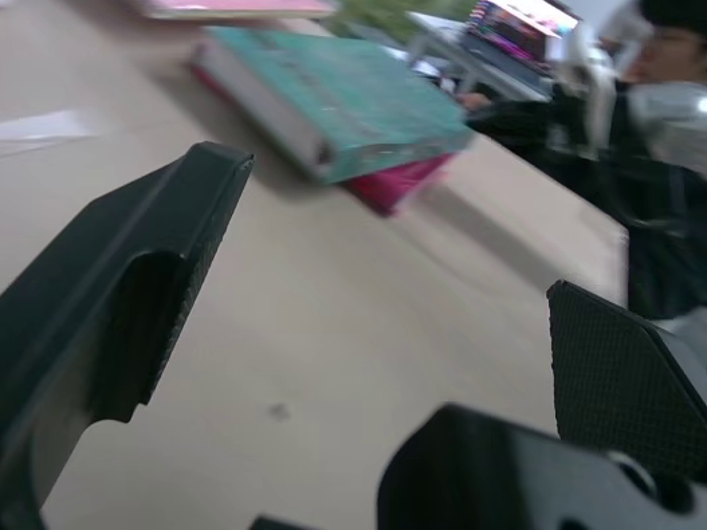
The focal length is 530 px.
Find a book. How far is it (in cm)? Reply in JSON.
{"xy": [334, 97], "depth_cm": 40.0}
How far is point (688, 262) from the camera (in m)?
0.840
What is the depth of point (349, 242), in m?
0.354
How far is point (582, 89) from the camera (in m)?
0.405
